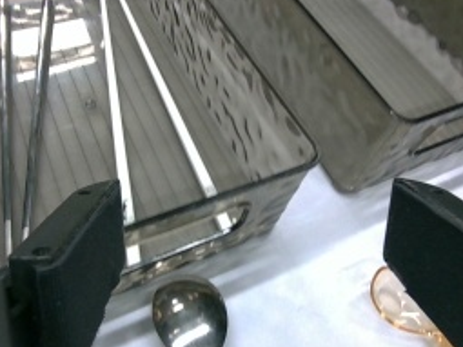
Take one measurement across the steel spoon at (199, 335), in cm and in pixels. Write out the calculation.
Actual size ≈ 3.2 cm
Edge pixels: (158, 335), (226, 335)
Size in pixels = 226 - 158 = 68 px
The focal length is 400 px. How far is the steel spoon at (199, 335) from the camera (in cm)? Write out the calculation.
Distance from the camera = focal length * actual size / size in pixels = 400 * 3.2 / 68 = 18.8 cm
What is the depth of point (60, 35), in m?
0.300
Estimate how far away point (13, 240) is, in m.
0.210
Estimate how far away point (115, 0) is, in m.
0.329
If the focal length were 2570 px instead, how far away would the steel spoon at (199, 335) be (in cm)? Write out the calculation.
Distance from the camera = focal length * actual size / size in pixels = 2570 * 3.2 / 68 = 120.9 cm
